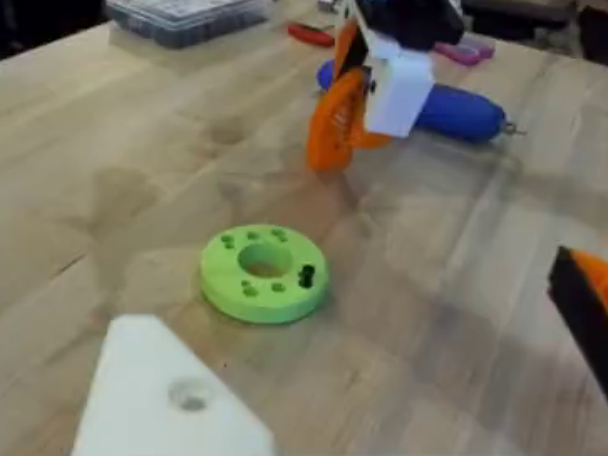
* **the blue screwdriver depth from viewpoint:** 62 cm.
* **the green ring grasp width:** 9 cm.
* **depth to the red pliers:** 82 cm.
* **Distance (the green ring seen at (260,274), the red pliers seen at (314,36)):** 50 cm.
